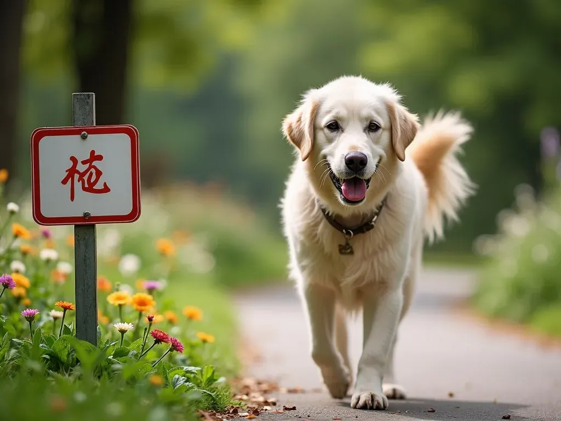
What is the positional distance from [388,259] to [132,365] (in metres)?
1.85

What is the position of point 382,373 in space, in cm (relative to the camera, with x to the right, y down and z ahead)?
(55, 89, 421)

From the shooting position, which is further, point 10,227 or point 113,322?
point 10,227

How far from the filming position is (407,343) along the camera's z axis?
8008 mm

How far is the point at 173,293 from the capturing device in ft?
28.5

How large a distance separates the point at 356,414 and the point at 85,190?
67.6 inches

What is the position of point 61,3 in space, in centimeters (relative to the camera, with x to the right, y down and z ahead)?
(-410, -387, 1445)

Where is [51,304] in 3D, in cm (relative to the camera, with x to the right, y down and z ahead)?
(-140, 57, 470)

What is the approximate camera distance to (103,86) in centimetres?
1127

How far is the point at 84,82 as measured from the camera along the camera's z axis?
1139 centimetres

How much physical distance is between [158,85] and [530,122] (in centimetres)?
1012

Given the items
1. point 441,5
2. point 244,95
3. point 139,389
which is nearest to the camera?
point 139,389

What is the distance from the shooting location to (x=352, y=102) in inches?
170

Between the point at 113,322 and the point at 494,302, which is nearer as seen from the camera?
the point at 113,322

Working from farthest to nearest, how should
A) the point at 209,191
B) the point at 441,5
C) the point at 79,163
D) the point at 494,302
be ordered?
1. the point at 441,5
2. the point at 209,191
3. the point at 494,302
4. the point at 79,163

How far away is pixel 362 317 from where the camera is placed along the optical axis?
4.54 meters

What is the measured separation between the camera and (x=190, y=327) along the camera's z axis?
6.48 metres

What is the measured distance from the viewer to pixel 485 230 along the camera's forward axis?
2522cm

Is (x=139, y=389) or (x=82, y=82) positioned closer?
(x=139, y=389)

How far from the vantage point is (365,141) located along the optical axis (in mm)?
4223

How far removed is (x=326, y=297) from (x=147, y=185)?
14709 millimetres

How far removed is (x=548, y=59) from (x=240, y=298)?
12.5 metres

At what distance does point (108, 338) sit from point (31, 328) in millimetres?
378
